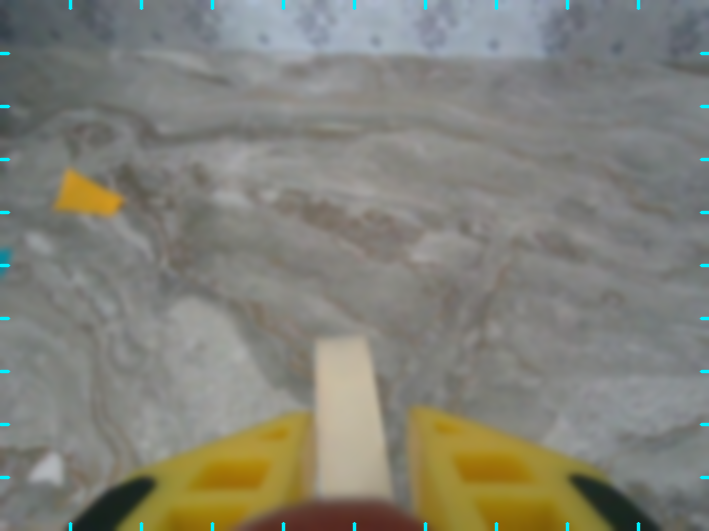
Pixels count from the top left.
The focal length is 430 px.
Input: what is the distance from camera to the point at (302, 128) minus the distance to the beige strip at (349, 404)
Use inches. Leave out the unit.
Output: 11.5
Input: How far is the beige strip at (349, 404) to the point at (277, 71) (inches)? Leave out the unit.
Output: 16.3
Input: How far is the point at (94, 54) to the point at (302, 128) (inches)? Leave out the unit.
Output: 10.7
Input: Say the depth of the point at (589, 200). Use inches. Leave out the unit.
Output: 13.3
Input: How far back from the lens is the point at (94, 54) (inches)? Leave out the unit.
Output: 18.4
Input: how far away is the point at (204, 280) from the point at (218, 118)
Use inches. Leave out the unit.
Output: 6.9
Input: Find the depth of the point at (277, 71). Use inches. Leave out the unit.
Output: 17.2
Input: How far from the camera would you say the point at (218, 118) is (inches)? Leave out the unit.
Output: 16.0
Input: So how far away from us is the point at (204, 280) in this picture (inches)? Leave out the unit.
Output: 12.5
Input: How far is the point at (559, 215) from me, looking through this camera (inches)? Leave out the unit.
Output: 13.1
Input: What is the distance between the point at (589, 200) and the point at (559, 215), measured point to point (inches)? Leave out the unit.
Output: 1.2
